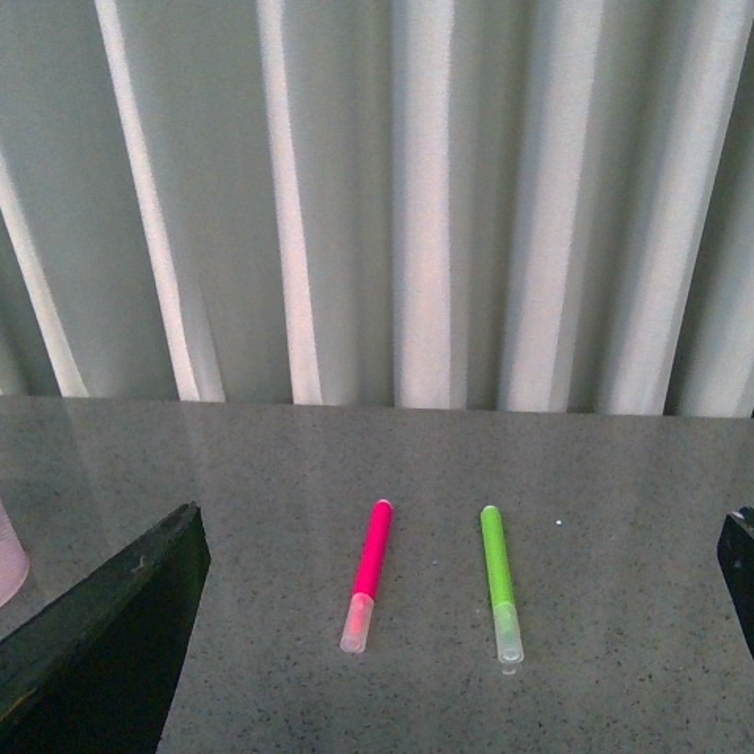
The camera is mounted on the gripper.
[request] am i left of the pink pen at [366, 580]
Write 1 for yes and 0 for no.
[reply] 0
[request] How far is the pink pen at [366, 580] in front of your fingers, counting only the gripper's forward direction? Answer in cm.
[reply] 22.8 cm
